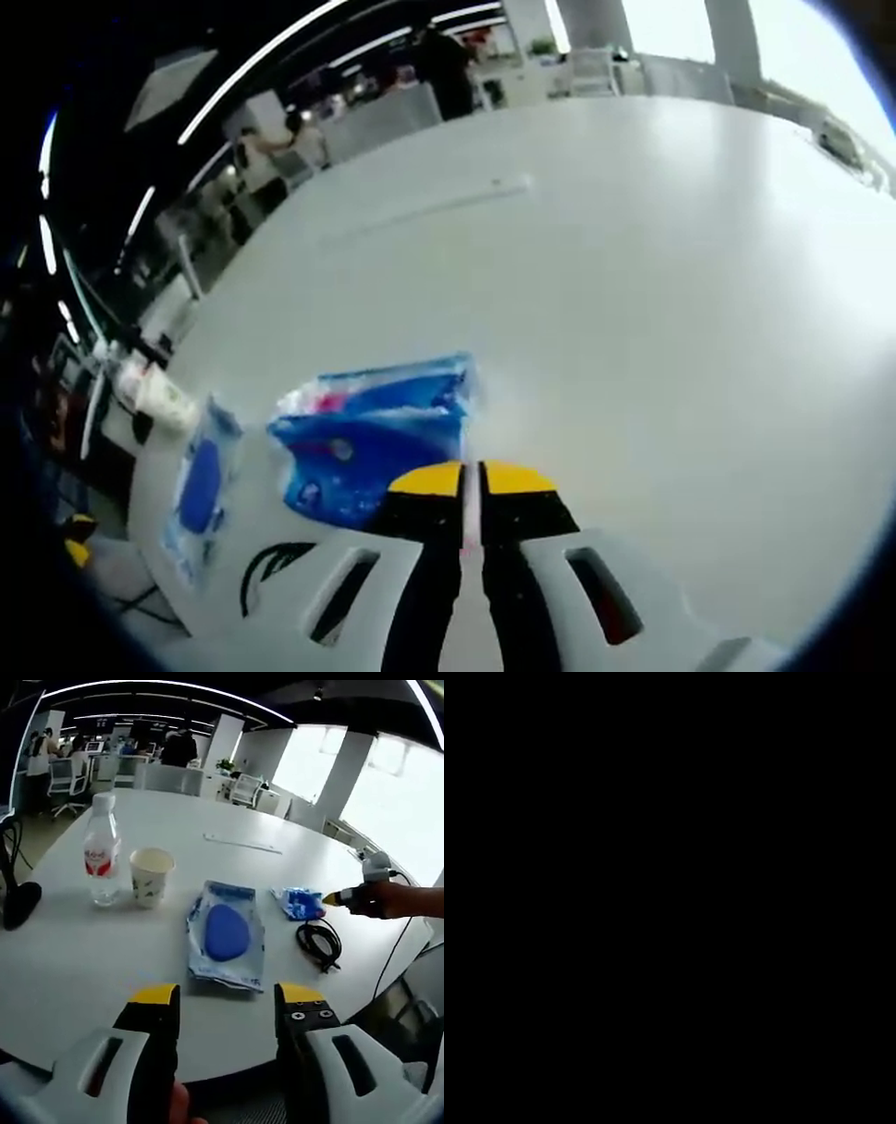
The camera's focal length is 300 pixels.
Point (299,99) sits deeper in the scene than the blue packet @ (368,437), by 214.7 cm.
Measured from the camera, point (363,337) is 23.6 cm away.
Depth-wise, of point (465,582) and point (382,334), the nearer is point (465,582).
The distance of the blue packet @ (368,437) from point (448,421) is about 5.0 cm.
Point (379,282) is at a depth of 27.9 cm.
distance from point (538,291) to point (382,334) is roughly 12.4 cm
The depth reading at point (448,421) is 13.0 cm.
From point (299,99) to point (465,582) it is 402.2 cm.
